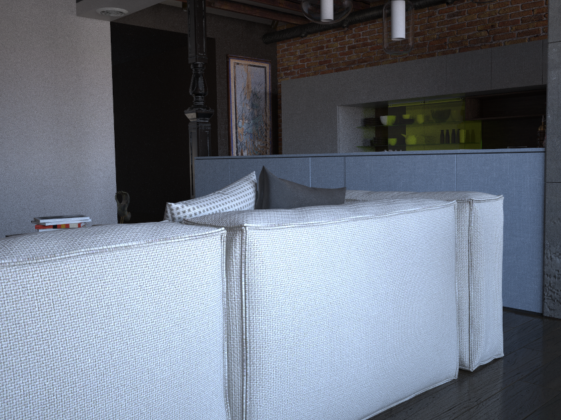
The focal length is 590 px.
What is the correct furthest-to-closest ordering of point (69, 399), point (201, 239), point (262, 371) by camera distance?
point (262, 371) → point (201, 239) → point (69, 399)

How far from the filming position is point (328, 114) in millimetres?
6925

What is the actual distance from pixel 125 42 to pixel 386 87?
3719mm

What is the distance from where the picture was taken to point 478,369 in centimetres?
224

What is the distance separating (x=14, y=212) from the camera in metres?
6.06

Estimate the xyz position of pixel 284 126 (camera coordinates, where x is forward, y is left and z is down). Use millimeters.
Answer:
(7471, -55, -1067)

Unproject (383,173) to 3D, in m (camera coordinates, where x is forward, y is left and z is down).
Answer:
(3.60, -0.63, -0.23)

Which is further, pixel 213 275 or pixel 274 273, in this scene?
pixel 274 273

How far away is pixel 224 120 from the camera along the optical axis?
7.89 metres

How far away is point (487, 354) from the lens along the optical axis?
226 cm

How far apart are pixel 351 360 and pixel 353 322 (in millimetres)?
105

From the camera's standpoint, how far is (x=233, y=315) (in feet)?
4.77

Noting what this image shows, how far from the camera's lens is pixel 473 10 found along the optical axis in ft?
20.6

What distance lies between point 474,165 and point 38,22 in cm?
497

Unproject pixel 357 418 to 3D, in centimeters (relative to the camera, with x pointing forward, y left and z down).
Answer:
(175, -23, 62)

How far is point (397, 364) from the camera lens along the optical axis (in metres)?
1.82

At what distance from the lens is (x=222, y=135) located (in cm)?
788

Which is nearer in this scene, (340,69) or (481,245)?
(481,245)

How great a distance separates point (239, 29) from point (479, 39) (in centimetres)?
325

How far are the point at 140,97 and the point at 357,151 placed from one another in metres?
3.90

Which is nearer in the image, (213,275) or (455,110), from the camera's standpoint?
(213,275)

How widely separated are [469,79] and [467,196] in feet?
12.4

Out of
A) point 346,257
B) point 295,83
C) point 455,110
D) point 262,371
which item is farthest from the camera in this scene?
point 295,83
